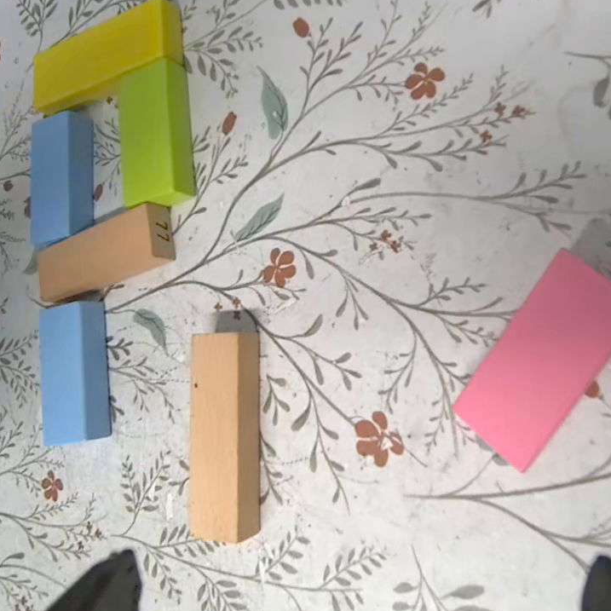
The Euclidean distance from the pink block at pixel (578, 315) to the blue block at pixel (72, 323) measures 224 mm.
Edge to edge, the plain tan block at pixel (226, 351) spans 27 mm.
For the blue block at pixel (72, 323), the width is 31 mm.
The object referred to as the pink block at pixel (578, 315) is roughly 60 mm long.
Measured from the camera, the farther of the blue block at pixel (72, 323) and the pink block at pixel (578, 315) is the blue block.
